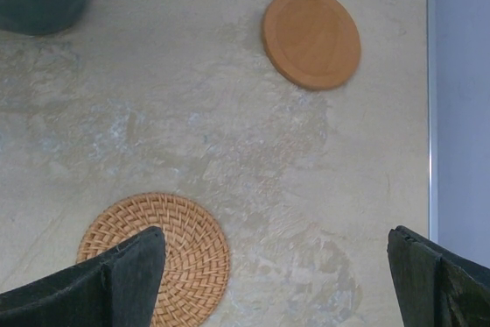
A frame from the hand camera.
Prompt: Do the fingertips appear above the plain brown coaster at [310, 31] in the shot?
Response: No

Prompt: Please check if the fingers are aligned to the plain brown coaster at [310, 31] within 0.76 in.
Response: No

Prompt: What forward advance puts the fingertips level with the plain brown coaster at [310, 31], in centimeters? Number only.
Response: 22.5

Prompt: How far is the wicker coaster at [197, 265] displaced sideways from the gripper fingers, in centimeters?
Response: 5.6 left

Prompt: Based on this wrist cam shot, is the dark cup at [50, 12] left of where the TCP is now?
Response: Yes

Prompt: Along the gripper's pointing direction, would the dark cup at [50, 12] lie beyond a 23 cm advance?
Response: No

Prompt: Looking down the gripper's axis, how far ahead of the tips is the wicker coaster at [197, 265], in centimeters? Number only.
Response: 4.5

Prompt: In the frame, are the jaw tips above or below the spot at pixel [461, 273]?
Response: Above

